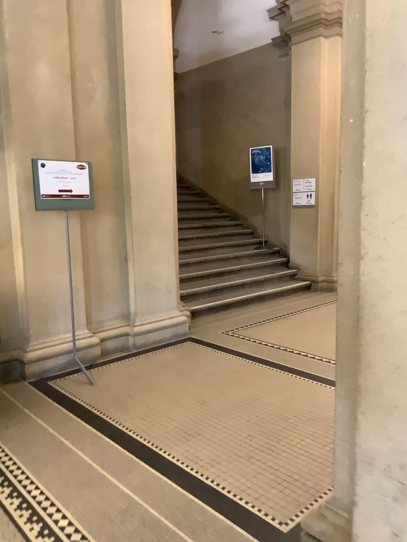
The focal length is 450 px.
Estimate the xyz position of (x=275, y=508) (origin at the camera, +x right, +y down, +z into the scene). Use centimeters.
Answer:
(34, 112, 213)

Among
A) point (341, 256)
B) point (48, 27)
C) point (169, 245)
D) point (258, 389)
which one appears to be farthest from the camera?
point (169, 245)

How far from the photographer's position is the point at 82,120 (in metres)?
4.13

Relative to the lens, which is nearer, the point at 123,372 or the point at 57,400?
the point at 57,400

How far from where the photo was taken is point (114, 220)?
4488 mm

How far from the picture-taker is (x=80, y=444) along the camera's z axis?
9.03 feet

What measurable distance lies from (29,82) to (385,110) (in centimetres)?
332

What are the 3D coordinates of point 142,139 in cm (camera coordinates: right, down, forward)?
(-62, -128, 449)

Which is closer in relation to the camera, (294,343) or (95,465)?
(95,465)

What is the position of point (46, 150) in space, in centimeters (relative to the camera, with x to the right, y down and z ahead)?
(-134, -102, 387)

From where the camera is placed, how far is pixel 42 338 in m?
3.98

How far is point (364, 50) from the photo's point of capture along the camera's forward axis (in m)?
1.33

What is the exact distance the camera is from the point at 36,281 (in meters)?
3.91

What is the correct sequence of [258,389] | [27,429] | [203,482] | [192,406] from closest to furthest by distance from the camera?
[203,482], [27,429], [192,406], [258,389]

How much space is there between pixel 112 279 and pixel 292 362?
1913mm

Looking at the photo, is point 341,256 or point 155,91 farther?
point 155,91

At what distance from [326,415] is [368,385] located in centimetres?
180

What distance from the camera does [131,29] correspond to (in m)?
4.32

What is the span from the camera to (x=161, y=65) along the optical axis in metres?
4.46

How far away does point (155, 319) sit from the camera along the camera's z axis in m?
4.78

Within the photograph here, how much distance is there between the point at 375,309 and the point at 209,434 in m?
1.82

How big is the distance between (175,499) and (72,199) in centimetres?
246

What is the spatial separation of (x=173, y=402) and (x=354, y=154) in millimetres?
2375
